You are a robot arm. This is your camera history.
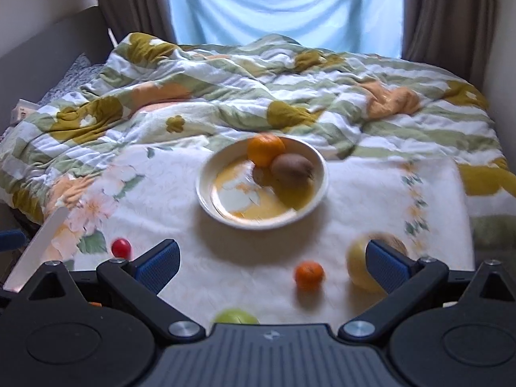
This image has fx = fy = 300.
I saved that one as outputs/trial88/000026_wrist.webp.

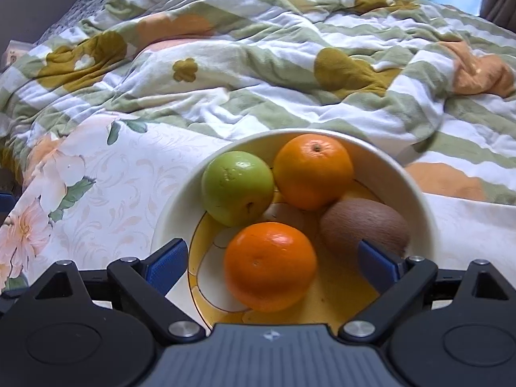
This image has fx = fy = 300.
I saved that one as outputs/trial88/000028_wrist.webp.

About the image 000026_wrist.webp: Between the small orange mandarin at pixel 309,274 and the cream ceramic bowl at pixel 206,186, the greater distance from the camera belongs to the cream ceramic bowl.
